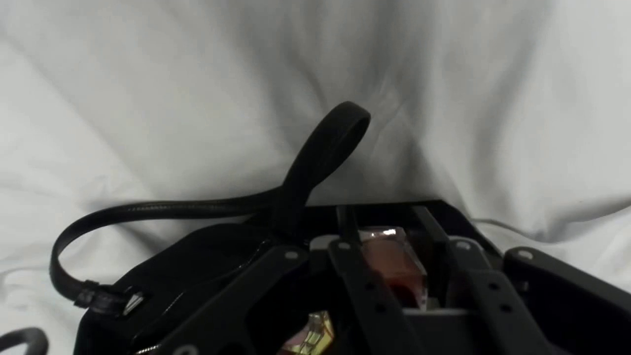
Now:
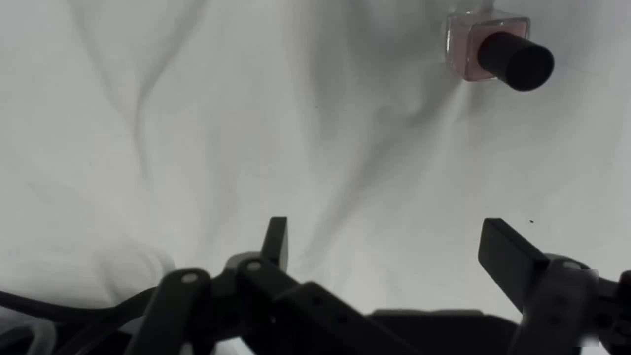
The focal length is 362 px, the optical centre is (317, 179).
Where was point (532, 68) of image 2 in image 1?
out of view
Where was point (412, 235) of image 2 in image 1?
out of view
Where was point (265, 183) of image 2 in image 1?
out of view
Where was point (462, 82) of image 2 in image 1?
out of view
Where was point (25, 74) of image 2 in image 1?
out of view
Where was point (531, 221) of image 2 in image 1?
out of view
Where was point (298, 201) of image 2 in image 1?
out of view
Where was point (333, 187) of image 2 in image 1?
out of view
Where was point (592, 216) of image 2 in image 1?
out of view
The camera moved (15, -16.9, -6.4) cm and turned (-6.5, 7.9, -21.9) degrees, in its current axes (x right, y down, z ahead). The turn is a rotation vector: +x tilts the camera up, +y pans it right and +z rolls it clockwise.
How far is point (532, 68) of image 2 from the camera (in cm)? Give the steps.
In image 1: out of view, so can't triangulate
Depth by eye ≈ 13.5 cm
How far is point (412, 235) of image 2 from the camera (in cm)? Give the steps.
In image 1: out of view, so can't triangulate
Depth by eye ≈ 28.1 cm
